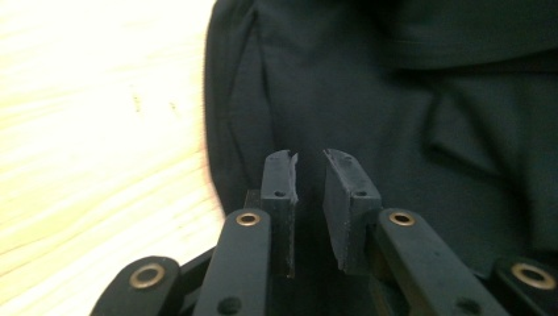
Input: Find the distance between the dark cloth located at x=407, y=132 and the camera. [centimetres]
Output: 17cm
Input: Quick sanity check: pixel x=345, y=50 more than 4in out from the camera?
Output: Yes
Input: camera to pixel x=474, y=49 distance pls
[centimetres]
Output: 18cm
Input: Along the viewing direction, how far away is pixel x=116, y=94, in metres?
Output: 0.20m
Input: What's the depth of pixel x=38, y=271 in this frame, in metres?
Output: 0.13m
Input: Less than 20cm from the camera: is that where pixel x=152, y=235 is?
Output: Yes
